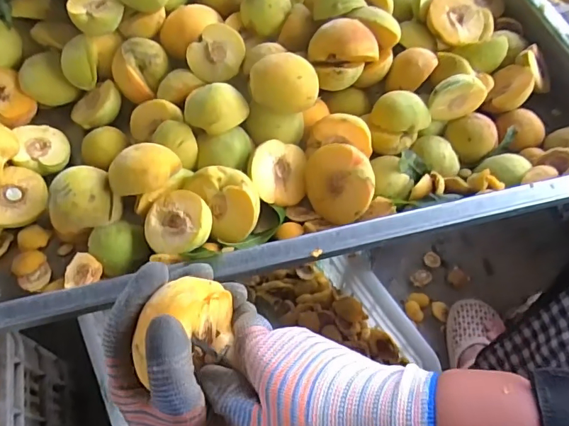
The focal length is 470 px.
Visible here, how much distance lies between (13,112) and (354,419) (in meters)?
0.51

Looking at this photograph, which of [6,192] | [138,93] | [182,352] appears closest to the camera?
[182,352]

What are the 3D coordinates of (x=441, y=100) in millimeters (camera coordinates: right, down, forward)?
(162, -116, 487)

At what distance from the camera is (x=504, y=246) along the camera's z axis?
92.1 centimetres

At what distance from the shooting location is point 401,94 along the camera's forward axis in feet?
1.59

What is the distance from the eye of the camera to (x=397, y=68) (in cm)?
52.3

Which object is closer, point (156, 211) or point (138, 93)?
point (156, 211)

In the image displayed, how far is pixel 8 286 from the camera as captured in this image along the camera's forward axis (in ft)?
1.49

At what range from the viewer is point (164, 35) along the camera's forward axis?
1.783ft

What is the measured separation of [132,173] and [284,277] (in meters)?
0.36

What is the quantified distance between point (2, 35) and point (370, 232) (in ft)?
1.57

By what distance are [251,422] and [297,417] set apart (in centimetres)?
3.2

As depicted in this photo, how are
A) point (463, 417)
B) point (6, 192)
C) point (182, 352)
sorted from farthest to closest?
point (6, 192)
point (182, 352)
point (463, 417)

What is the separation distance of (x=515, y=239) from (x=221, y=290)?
2.602 feet

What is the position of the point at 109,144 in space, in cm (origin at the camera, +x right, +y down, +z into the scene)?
(-19.2, -7.6, 50.8)

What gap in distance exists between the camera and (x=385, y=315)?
1.924 ft

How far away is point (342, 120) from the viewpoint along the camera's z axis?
469 mm

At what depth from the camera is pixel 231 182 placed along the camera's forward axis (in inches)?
17.23

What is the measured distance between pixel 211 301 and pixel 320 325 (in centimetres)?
35.6

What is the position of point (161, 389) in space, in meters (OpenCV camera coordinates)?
(-0.067, 0.096, 0.252)

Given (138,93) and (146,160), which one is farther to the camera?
(138,93)

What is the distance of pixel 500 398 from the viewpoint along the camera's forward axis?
0.22 metres

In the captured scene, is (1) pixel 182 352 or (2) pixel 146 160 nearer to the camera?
(1) pixel 182 352
